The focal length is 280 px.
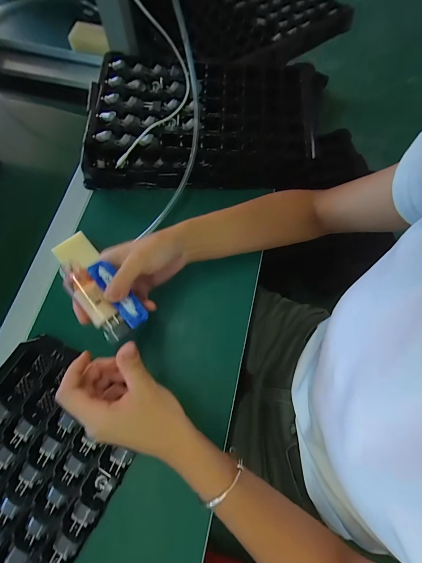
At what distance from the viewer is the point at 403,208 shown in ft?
0.935

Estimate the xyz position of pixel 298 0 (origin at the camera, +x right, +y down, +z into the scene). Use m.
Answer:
(0.185, -0.590, 0.597)

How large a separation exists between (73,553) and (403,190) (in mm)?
506

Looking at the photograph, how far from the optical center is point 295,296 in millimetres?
1179

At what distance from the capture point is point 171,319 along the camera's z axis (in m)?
0.466

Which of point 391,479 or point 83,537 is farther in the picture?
point 83,537

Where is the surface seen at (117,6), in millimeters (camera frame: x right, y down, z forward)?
(-146, -429, 442)

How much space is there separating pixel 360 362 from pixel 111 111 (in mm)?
482

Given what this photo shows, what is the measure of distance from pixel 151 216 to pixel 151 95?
0.195 metres

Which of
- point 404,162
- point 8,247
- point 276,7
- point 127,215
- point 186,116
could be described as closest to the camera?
point 404,162

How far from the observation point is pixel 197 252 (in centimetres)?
36.5

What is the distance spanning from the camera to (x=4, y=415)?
0.341 metres

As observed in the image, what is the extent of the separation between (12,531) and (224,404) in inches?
11.70

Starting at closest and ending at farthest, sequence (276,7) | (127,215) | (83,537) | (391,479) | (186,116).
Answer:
(391,479)
(83,537)
(186,116)
(127,215)
(276,7)

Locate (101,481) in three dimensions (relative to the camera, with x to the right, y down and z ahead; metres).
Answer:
(-0.124, 0.226, 0.321)

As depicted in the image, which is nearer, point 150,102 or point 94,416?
point 94,416

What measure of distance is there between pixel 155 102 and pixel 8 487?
56.1 cm

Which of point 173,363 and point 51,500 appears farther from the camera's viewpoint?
point 173,363

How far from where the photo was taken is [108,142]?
17.08 inches

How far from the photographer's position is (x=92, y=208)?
1.650ft

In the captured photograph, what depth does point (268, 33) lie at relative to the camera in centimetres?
57.4

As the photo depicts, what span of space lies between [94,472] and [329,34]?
0.852 m

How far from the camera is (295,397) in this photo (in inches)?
15.45
